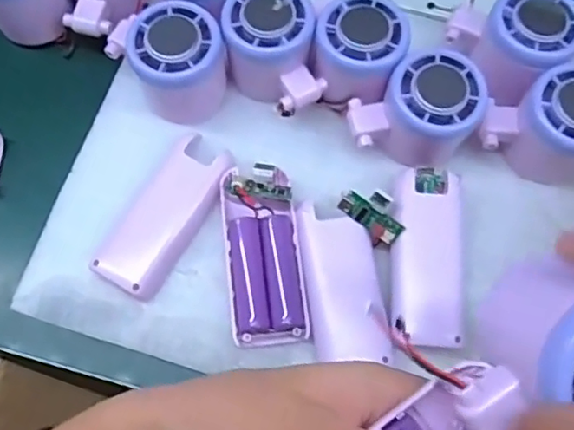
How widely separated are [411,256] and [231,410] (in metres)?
0.162

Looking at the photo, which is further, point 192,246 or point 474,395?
point 192,246

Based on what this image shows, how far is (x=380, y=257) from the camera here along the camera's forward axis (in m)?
0.348

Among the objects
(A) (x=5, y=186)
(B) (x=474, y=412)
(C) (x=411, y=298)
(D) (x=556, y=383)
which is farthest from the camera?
(A) (x=5, y=186)

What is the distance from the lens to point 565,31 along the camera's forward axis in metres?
0.334

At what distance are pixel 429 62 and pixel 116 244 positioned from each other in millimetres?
213

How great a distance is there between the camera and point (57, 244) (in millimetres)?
349

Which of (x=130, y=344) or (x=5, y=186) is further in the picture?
(x=5, y=186)

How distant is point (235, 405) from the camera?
0.206m

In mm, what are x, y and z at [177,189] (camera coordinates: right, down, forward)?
(-68, -16, 352)

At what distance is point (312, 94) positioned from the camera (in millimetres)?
350

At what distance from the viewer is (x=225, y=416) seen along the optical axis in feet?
0.671

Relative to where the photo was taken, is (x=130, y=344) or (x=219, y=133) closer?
(x=130, y=344)

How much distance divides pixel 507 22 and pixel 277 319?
0.723 feet

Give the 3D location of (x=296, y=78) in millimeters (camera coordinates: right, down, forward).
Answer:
(6, -83, 348)

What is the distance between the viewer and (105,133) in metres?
0.372

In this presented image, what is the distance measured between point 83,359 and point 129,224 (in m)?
0.084

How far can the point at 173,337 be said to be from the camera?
33.7 cm

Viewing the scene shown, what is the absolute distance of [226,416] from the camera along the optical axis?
204mm

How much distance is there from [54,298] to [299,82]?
0.644 feet

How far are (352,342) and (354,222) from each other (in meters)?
0.069

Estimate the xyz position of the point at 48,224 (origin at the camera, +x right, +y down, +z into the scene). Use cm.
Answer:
(-14.7, 0.6, 35.4)

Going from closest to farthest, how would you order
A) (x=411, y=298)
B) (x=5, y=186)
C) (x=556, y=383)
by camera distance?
(x=556, y=383) < (x=411, y=298) < (x=5, y=186)
